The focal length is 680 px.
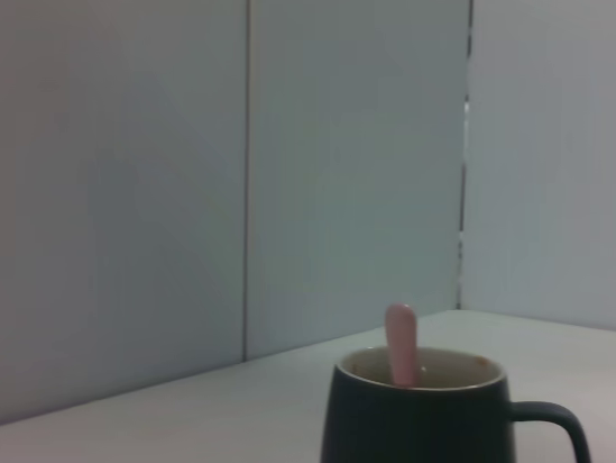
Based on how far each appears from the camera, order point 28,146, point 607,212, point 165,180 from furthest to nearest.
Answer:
point 607,212
point 165,180
point 28,146

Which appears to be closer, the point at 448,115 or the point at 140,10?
the point at 140,10

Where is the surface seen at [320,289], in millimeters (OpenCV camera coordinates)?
(13, 63, 742)

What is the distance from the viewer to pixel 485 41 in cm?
93.7

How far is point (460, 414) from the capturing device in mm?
275

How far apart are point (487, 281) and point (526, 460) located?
0.531 metres

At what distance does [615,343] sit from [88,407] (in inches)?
22.06

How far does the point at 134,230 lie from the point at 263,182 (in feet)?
0.500

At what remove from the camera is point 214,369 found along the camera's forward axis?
63.7 centimetres

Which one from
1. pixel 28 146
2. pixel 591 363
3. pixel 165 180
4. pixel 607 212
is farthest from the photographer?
pixel 607 212

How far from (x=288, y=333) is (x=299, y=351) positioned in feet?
0.072

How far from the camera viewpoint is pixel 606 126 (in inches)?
33.12

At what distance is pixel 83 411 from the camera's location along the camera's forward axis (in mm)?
521

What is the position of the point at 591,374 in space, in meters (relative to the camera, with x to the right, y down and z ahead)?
(0.261, 0.132, 0.638)

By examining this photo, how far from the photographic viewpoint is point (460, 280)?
3.210ft

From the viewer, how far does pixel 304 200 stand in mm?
713

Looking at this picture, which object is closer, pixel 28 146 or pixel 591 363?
pixel 28 146

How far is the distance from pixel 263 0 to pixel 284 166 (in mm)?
158

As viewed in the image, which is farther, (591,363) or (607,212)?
(607,212)

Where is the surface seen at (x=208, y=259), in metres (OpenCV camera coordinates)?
(-0.091, 0.025, 0.619)

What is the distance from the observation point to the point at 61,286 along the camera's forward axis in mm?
517

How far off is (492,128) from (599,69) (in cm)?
15.0

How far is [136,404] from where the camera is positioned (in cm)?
54.1
